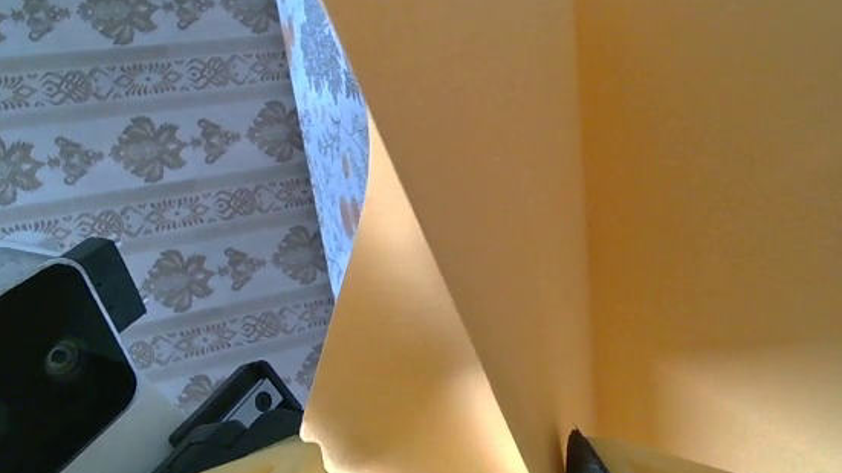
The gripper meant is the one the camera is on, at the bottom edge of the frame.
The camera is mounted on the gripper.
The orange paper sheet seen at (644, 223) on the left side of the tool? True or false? false
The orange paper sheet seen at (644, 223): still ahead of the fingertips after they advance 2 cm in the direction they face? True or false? true
